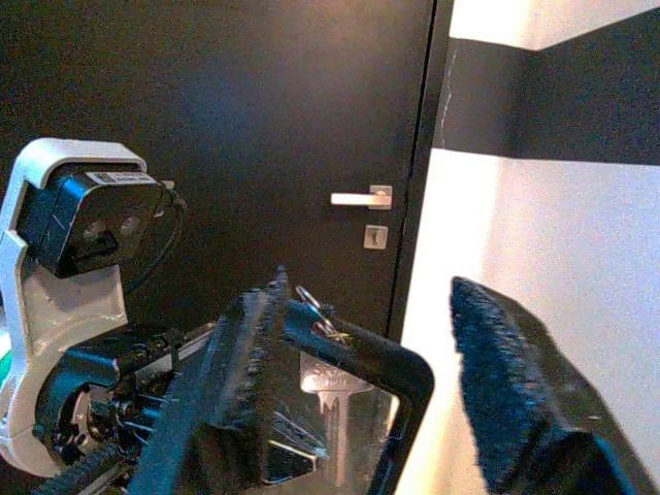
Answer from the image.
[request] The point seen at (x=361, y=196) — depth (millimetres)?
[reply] ~883 millimetres
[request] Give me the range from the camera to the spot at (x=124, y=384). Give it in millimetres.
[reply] ~139 millimetres
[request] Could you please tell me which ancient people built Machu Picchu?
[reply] Machu Picchu was built by the Inca in the fifteenth century.
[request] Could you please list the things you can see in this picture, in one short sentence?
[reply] I can see a dark door with a silver handle and keyhole plate, a white wall with a black stripe, a robot arm with a white camera mount, a black-rimmed object, and dark gripper fingers.
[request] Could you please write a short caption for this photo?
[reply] A robot's gripper and a second, camera-equipped arm in front of a dark door.
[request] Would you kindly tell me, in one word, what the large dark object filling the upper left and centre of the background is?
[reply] Door
